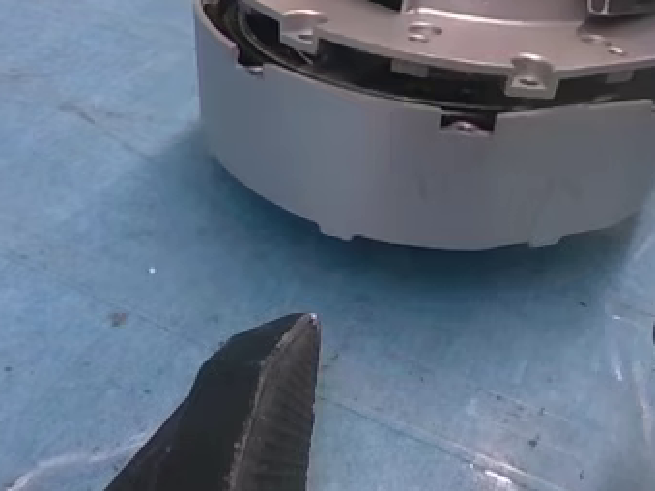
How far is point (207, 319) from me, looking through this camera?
Approx. 12.7 centimetres
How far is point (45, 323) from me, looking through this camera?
Approx. 12.5 centimetres
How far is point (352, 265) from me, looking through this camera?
Approx. 13.8 centimetres
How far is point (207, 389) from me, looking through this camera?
Approx. 8.7 centimetres
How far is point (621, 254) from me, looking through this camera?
Approx. 14.6 centimetres
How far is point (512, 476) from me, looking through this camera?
Approx. 10.7 centimetres
